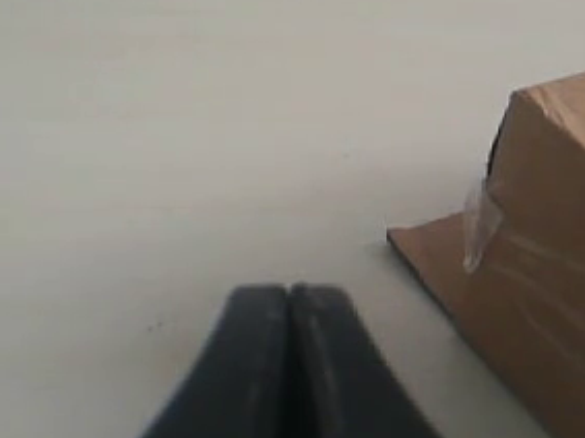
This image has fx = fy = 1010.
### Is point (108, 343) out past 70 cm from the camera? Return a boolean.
False

